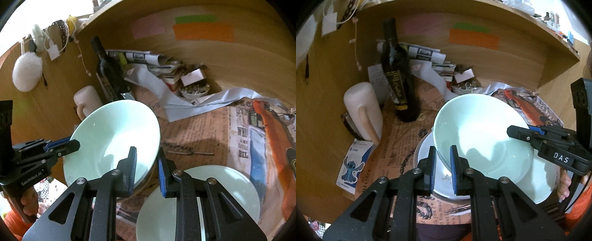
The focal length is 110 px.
Relative to the camera, the tabletop at pixel (200, 133) sits at a depth of 25 centimeters.
The distance from the pale green plate at pixel (231, 185) to pixel (197, 86) is 29 centimeters.
The distance from the camera to pixel (120, 32) minus the distance to the pale green plate at pixel (231, 185) comes out to 26 centimeters.
Going straight from the tabletop at pixel (200, 133) to pixel (206, 83) covers 20 centimeters.
The scene depth at pixel (113, 46) is 41 centimeters.
The photo places pixel (206, 83) at a depth of 33 centimeters.
From the lens, pixel (163, 25) is about 29 centimeters away.
Measured from the camera, pixel (233, 66) is 25 centimeters away.
